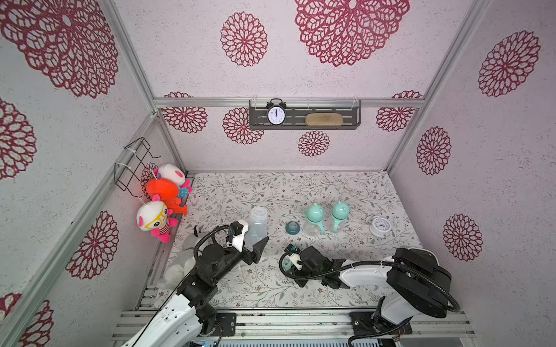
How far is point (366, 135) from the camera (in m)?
1.105
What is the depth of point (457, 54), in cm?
79.1
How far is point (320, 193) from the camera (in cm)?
114.5
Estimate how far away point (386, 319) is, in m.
0.633
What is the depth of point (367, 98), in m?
0.947
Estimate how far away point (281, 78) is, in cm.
88.5
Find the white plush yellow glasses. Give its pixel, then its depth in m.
(153, 216), 0.813 m
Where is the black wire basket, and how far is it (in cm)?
(123, 175), 73.8 cm
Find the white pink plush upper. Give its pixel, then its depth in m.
(171, 171), 0.953 m
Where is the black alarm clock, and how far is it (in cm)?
(276, 108), 90.7 cm
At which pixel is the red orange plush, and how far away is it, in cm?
(162, 187), 90.3 cm
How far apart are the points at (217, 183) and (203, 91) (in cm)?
46.9
